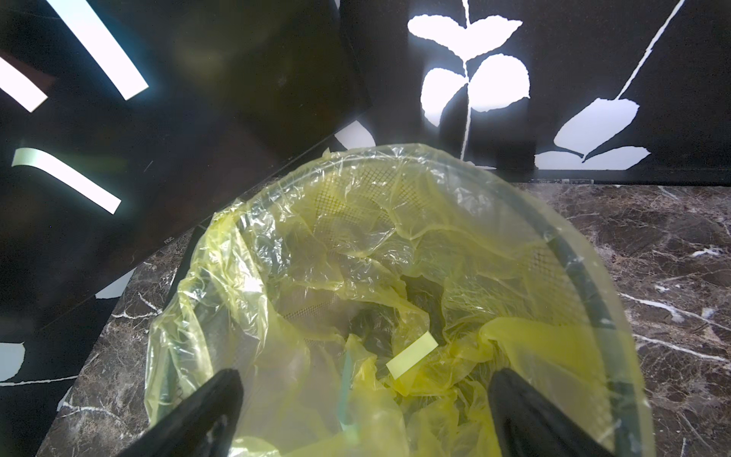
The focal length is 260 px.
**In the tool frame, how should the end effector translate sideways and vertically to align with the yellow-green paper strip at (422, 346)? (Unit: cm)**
Right by 7 centimetres; down by 17 centimetres.

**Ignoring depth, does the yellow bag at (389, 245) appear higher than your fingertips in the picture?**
Yes.

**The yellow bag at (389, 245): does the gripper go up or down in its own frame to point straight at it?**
Down.

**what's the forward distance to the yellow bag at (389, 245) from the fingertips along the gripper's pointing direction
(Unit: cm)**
17 centimetres.

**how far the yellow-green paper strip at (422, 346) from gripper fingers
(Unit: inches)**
10 inches.

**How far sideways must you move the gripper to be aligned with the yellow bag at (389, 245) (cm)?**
Right by 3 centimetres.

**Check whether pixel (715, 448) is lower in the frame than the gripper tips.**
Yes.

